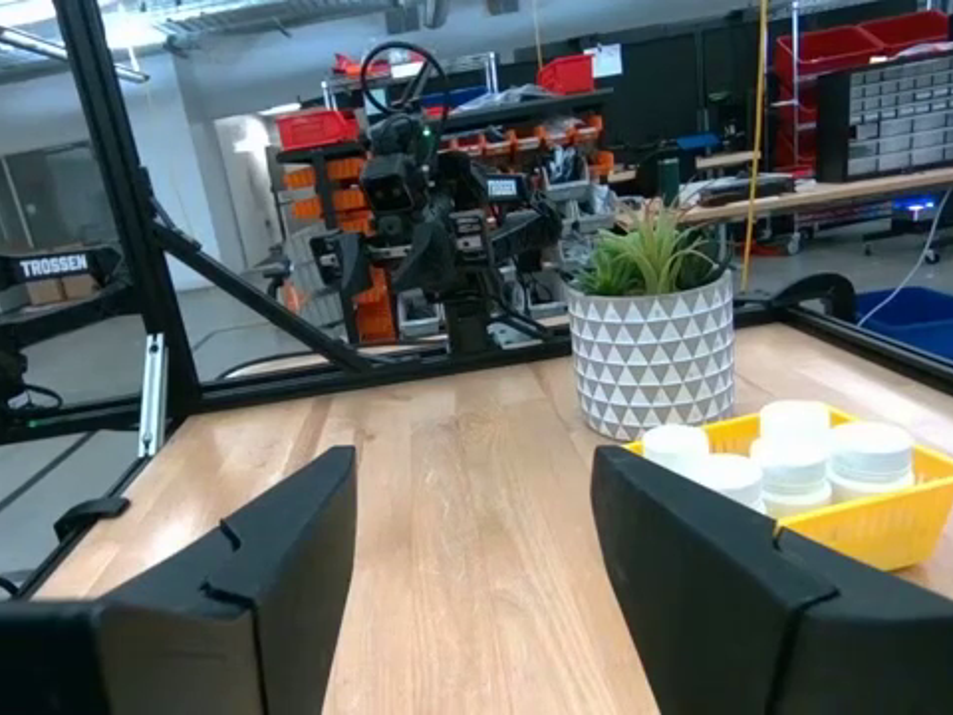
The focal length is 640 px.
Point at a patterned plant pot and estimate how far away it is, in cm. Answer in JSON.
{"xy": [652, 340], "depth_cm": 49.8}
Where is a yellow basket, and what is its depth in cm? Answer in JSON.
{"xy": [880, 529], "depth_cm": 31.7}
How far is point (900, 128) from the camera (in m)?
2.327
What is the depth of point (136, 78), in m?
4.737
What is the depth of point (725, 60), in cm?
404.2
